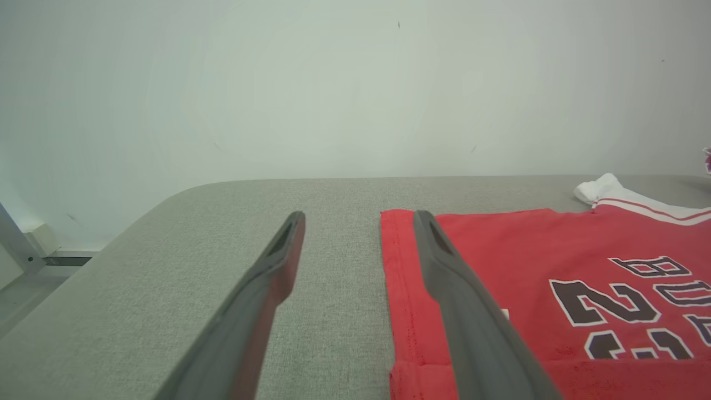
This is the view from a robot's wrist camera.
- estimated 3D distance, the spot at pixel <66, 99> to the spot at pixel <269, 283>: 84 cm
- the spot at pixel <362, 375> vs the spot at pixel <169, 54> closest: the spot at pixel <362, 375>
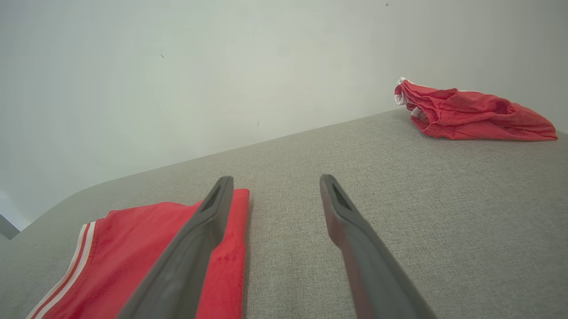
- estimated 3D distance, the spot at pixel <263, 201> to the spot at pixel <250, 244>: 7 cm
- the spot at pixel <333, 187> vs the spot at pixel <208, 240> closest: the spot at pixel <208, 240>
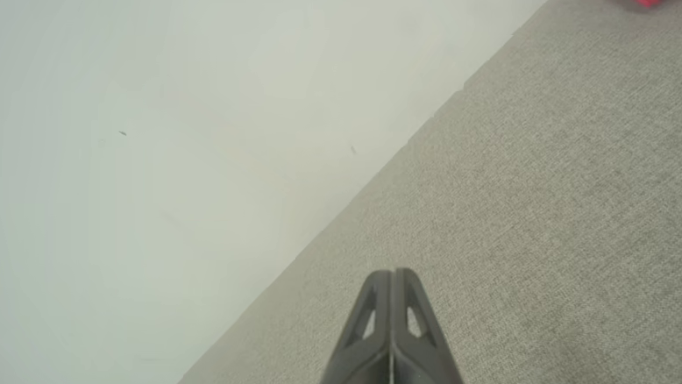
- estimated 3D distance, the spot at pixel <393, 77> to the spot at pixel <477, 326>: 45 cm
- the spot at pixel <677, 318> vs the spot at pixel <679, 118> closest: the spot at pixel <677, 318>
